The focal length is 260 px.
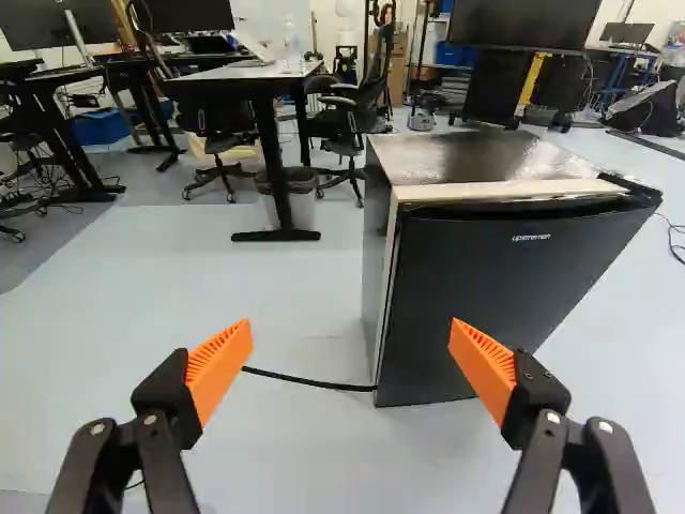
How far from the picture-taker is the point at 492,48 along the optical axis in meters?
3.002

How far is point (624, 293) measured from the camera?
4.245ft

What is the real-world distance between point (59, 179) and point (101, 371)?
2455mm

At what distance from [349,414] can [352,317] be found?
1.362 feet

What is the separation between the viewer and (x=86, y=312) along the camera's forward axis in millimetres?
1228

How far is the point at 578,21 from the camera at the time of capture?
2.568 meters

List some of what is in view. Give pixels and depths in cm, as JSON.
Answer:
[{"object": "floor", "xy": [321, 460], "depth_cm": 79.6}]

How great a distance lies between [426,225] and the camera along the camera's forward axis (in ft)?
1.362

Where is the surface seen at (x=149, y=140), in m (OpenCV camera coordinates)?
(-2.591, -1.590, 3.225)

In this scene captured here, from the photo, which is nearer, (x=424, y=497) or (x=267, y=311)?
(x=424, y=497)

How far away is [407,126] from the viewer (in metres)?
3.591

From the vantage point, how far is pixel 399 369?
29.20 inches

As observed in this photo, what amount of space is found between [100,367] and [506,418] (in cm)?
145.9

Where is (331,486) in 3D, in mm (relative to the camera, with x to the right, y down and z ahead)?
(-64, 655, 749)

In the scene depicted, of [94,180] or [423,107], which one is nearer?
[94,180]

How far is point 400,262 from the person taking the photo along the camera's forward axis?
468 millimetres

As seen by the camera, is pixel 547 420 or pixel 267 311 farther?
pixel 267 311

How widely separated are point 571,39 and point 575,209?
3830 millimetres
